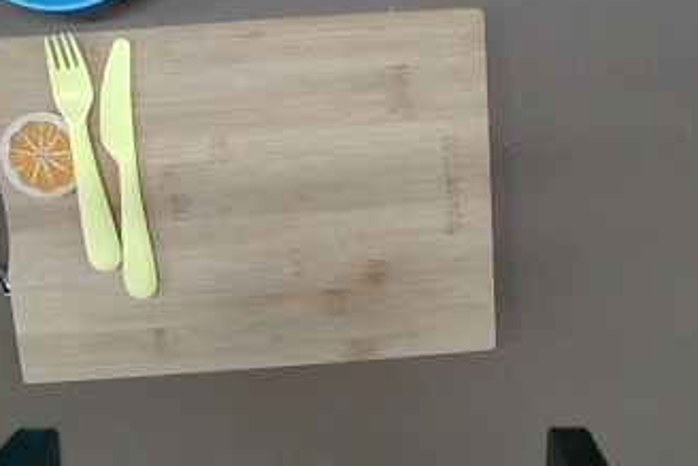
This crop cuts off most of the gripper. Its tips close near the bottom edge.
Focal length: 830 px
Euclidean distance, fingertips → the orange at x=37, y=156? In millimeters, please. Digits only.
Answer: 424
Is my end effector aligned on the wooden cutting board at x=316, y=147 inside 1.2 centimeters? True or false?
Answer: False.
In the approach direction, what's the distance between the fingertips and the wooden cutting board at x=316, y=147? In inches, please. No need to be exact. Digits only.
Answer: 15
